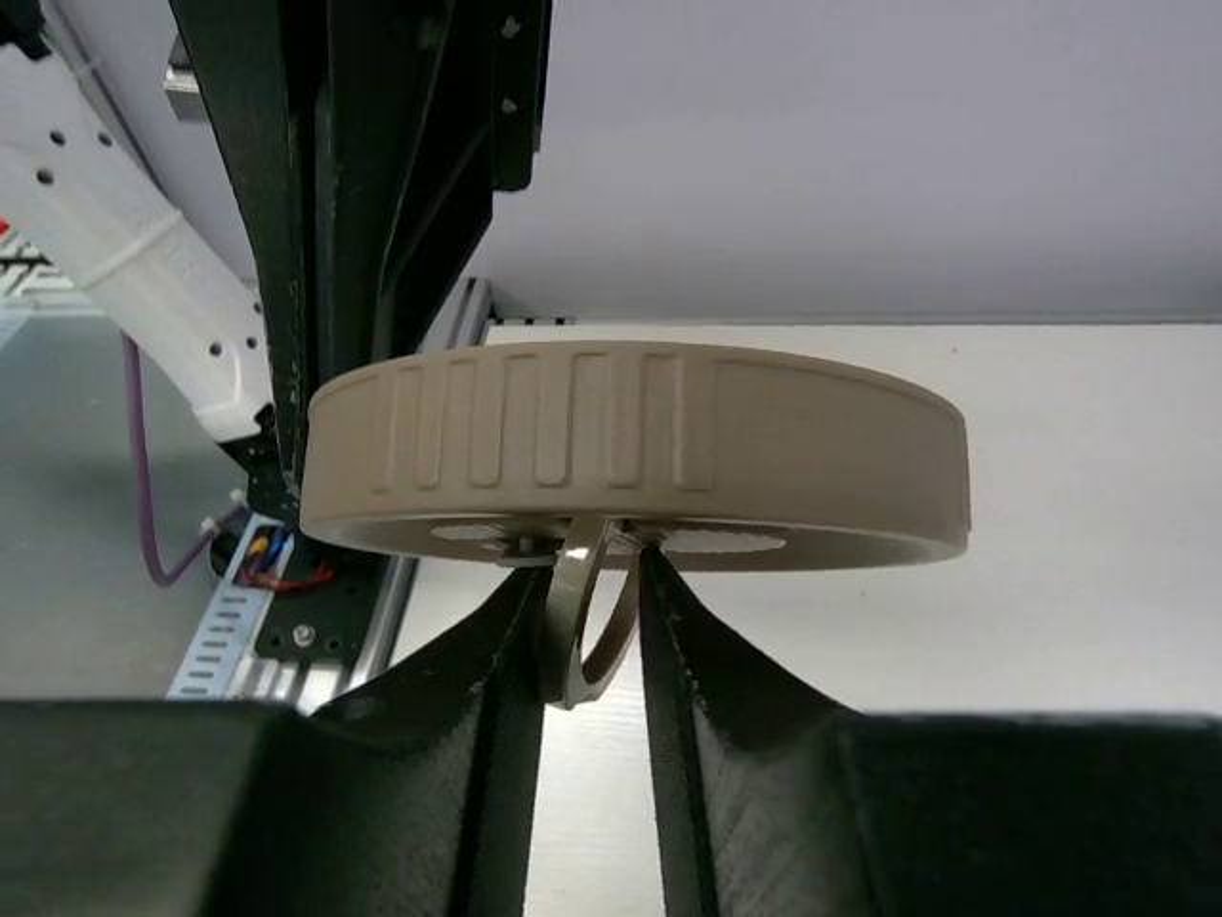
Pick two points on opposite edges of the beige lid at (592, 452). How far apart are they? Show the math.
Real span ≈ 9.6 cm
Endpoints: (310, 441), (966, 467)
Span in the image = sqrt((966 - 310)^2 + (467 - 441)^2) = 657 px
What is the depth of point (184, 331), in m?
0.383
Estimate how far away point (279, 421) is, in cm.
13.0
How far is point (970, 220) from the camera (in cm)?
63.4
